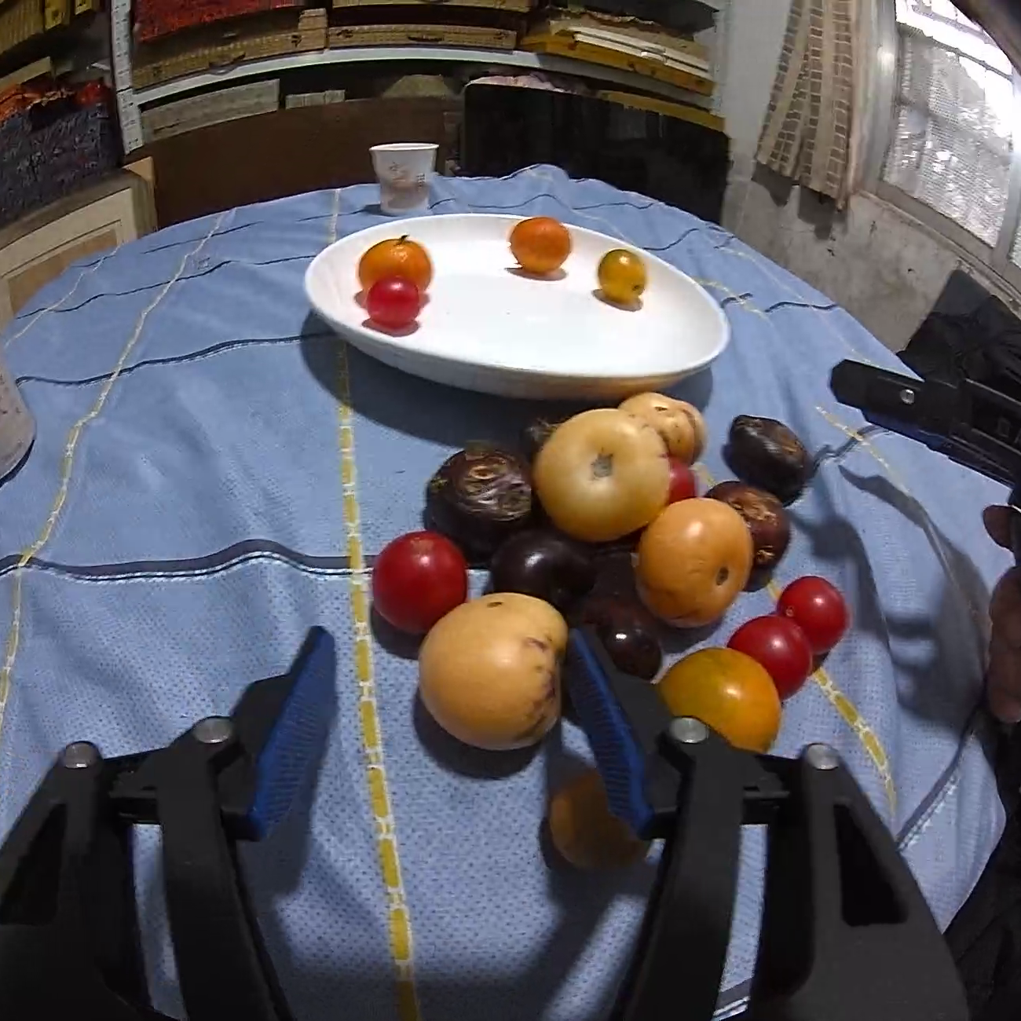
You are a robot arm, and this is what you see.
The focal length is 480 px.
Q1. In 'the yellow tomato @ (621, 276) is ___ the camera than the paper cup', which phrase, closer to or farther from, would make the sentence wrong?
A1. farther from

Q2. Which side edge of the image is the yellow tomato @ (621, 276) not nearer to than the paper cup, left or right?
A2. left

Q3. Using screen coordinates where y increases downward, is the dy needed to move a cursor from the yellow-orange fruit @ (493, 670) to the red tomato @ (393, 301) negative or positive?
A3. negative

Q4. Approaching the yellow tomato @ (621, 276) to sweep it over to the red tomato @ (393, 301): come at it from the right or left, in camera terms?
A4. right

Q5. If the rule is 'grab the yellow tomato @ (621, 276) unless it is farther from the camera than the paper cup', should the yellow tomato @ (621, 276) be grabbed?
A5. yes

